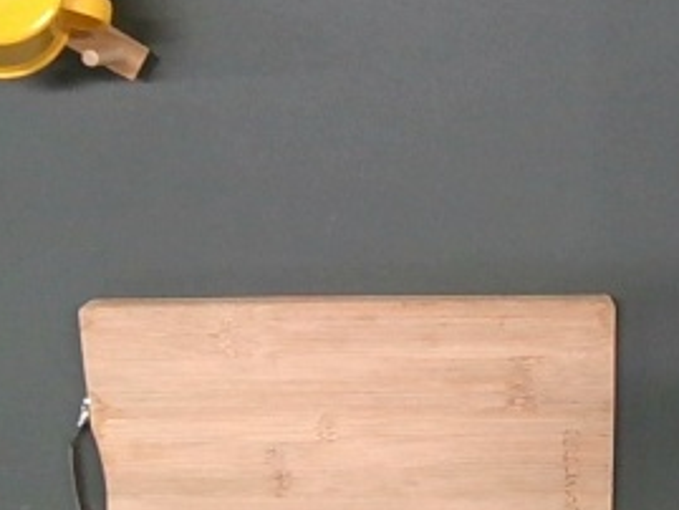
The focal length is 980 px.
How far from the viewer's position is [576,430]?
601 millimetres

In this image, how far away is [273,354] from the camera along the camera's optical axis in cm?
62.2

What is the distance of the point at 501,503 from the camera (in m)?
0.62

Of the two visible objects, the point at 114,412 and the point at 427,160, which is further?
the point at 114,412

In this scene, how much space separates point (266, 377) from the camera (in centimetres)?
62.7

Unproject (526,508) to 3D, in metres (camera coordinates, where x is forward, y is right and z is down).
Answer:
(0.618, 0.120, 0.163)

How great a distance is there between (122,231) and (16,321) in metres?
0.09

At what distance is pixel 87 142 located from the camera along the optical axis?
2.041 feet

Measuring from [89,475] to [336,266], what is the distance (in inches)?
8.63

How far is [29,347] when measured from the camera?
65.9 cm

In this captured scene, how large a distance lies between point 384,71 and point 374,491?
0.868 ft

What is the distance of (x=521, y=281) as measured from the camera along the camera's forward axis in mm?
600

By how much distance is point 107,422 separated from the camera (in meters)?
0.65

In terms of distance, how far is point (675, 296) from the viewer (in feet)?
1.92

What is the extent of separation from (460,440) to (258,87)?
9.87 inches

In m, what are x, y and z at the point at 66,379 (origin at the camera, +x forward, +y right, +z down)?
(0.660, -0.172, 0.080)

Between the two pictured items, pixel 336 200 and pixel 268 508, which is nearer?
pixel 336 200

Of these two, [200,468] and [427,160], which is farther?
[200,468]

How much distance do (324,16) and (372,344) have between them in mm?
200

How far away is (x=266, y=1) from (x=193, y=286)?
18.1 centimetres

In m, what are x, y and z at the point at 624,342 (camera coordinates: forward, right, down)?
(0.598, 0.179, 0.055)
